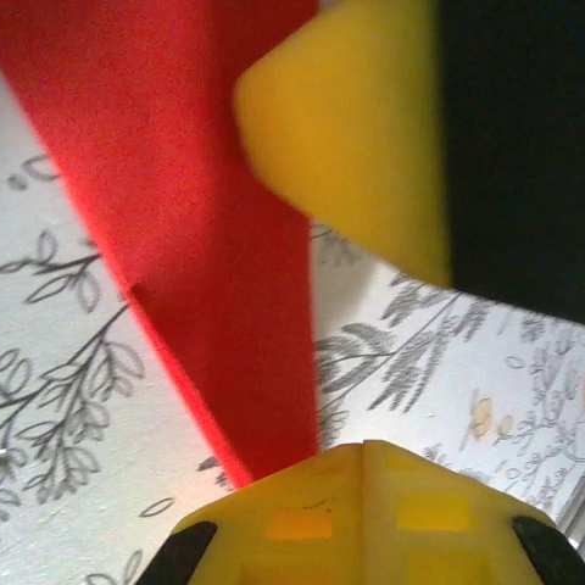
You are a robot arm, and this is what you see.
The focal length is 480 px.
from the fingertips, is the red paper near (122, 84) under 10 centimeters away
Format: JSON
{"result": true}

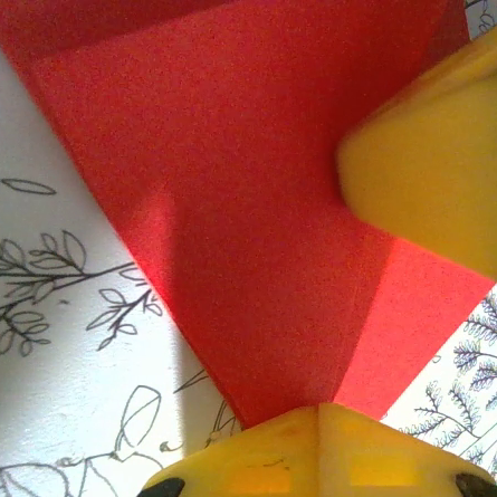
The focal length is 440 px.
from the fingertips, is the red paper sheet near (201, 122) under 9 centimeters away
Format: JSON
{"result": true}

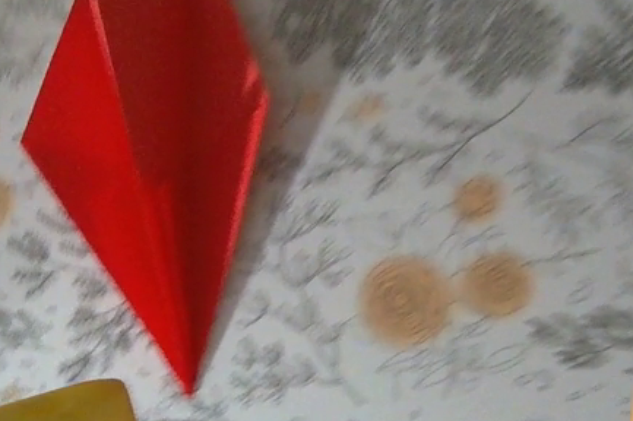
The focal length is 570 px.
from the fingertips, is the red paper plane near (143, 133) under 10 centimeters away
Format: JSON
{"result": false}

